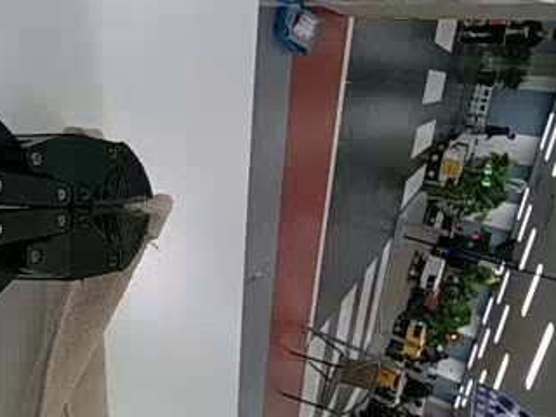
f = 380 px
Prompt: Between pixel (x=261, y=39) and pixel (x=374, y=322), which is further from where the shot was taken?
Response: Pixel (x=374, y=322).

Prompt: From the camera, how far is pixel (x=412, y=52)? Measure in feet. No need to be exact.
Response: Approximately 16 feet.

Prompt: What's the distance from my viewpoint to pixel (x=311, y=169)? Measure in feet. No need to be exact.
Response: Approximately 10 feet.

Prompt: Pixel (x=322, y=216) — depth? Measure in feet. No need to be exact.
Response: Approximately 11 feet.

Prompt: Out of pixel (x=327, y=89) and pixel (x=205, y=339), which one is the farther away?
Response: Pixel (x=327, y=89).

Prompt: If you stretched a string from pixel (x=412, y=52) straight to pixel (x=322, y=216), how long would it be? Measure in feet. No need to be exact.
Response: Approximately 9 feet.

